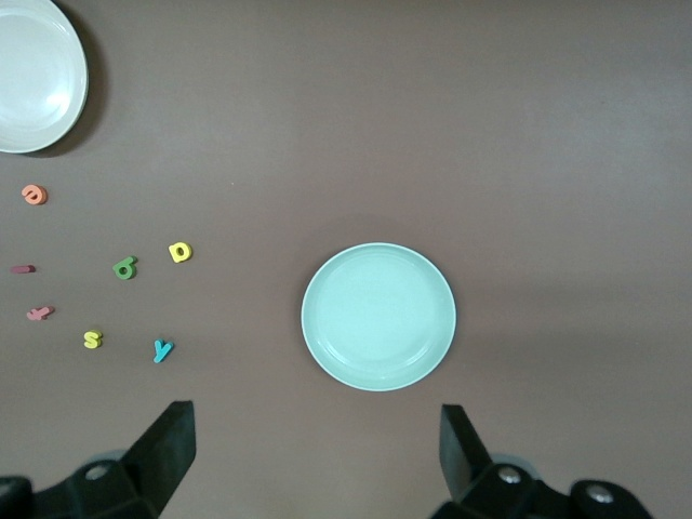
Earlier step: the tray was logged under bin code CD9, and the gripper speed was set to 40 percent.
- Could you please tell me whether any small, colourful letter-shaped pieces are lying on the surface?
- Yes, there are several.
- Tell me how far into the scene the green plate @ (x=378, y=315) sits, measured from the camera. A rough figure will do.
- Measured from the camera, the green plate @ (x=378, y=315) is 56 cm away.
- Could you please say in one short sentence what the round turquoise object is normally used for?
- It is normally used for serving or holding food.
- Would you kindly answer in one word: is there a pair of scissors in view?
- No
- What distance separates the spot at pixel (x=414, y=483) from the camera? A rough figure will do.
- The spot at pixel (x=414, y=483) is at a depth of 60 cm.
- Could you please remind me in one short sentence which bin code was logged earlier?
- The bin code logged earlier was CD9.
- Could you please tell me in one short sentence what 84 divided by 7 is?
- 84 divided by 7 is 12.
